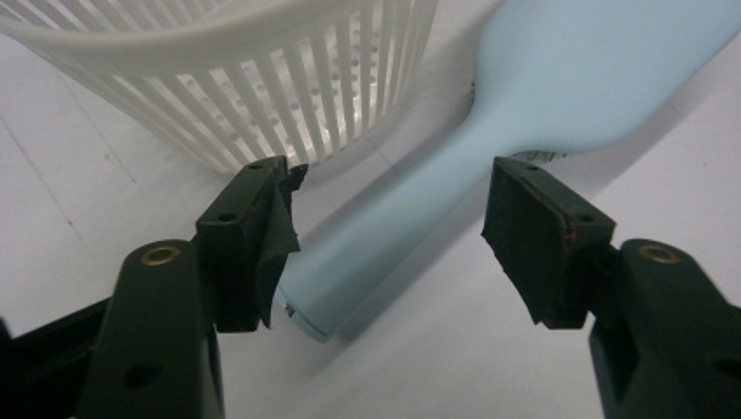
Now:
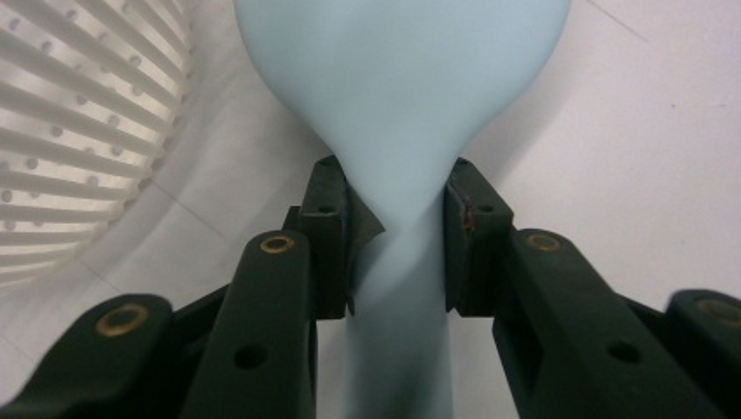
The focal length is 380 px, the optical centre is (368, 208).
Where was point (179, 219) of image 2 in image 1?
[376, 161]
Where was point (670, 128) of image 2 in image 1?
[701, 178]
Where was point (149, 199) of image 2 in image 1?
[360, 145]
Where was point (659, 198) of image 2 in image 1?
[691, 220]
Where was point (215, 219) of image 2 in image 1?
[400, 166]
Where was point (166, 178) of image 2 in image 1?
[374, 135]
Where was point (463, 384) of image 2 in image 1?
hidden
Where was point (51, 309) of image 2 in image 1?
hidden
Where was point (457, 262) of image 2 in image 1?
on the gripper
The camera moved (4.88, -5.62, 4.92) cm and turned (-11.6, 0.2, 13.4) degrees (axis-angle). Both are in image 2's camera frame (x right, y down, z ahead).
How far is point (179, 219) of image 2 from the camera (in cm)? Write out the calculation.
Match in image 1: (376, 161)
Lens distortion: small
With the camera's turn undone = (376, 161) rotated by (11.6, -0.2, -13.4) degrees = (354, 80)
Disparity in x = 354 - 179 = 175 px
Pixels from centre = 354 - 368 = -14 px
Depth = (focal length * move right - pixels from centre * move ahead) / disparity = (380 * 4.88 - (-14) * 4.92) / 175 = (1854.4 - (-68.88)) / 175 = 1923.28 / 175 = 11.0 cm
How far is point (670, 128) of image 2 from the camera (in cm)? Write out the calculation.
Match in image 1: (701, 178)
Lens distortion: small
With the camera's turn undone = (701, 178) rotated by (11.6, -0.2, -13.4) degrees = (692, 17)
Disparity in y = 17 - 128 = -111 px
Pixels from centre = 17 - 208 = -191 px
Depth = (focal length * move down - pixels from centre * move ahead) / disparity = (380 * (-5.62) - (-191) * 4.92) / (-111) = (-2135.6 - (-939.72)) / (-111) = -1195.88 / (-111) = 10.8 cm
